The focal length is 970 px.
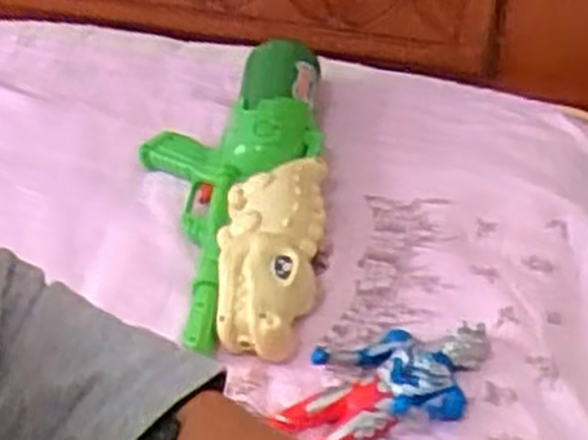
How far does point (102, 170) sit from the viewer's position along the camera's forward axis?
0.891 meters

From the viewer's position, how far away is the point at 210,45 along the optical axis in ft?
3.412

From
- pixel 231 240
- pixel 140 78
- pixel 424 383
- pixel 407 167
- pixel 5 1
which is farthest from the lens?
pixel 5 1

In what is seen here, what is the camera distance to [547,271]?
31.90 inches

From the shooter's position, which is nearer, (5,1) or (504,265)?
(504,265)

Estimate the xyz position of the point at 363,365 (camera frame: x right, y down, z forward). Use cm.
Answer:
(5.1, 10.7, 71.7)

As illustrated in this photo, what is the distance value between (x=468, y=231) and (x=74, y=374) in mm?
536

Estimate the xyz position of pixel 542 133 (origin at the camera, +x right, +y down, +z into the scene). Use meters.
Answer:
(0.227, -0.079, 0.904)

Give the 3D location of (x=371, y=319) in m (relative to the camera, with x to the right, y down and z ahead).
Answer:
(0.060, 0.077, 0.763)

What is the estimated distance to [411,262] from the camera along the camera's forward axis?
0.799 m

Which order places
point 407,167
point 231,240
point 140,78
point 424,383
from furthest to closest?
point 140,78 > point 407,167 > point 231,240 > point 424,383

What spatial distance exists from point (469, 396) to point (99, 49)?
561 millimetres

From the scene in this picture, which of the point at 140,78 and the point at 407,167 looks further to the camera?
the point at 140,78

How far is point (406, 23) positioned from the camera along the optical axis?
98.9 cm

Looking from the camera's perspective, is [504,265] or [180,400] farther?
[504,265]

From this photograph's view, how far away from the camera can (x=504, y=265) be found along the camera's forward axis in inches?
31.78

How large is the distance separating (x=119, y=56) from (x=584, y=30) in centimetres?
48.2

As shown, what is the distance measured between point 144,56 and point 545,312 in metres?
0.502

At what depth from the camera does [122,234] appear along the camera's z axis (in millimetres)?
838

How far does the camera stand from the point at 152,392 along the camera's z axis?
34.8 centimetres

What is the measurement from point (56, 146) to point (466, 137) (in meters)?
0.386

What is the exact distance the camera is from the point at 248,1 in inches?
40.15

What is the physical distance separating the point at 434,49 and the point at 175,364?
71.2 cm
